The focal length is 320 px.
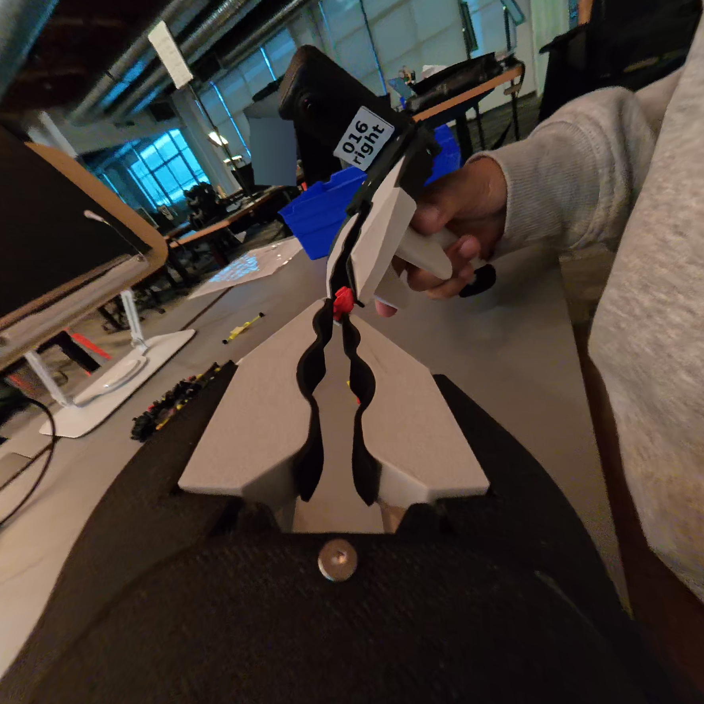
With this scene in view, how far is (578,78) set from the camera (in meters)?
1.807

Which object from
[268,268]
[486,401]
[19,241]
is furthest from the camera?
[268,268]

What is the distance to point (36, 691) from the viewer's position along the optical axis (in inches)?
1.61

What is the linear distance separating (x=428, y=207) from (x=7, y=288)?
18.19 inches

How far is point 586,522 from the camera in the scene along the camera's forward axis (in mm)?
142

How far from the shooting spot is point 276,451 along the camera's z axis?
72mm

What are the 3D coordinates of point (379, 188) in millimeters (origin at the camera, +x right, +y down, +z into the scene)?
(17, -101, 193)

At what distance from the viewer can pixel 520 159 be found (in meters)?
0.235

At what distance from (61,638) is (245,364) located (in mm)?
64

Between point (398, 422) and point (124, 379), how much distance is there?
0.542 m

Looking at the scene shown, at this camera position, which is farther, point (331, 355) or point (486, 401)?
point (331, 355)

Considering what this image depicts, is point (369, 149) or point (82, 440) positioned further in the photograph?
point (82, 440)

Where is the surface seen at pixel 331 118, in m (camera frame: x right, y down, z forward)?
(-0.015, -0.162, 0.215)

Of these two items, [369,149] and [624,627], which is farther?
[369,149]

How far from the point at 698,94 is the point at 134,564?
0.255 m

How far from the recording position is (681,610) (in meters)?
0.116

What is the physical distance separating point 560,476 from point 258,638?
6.40 inches

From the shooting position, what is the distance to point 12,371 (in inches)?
53.54

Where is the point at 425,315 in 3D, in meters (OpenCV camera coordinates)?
(0.070, -0.037, 0.312)

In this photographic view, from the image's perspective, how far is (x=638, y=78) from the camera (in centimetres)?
153.2

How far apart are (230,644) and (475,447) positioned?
2.22 inches

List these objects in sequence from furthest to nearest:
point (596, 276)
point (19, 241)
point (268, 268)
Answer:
point (268, 268)
point (19, 241)
point (596, 276)

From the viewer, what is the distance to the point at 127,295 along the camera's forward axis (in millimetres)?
475
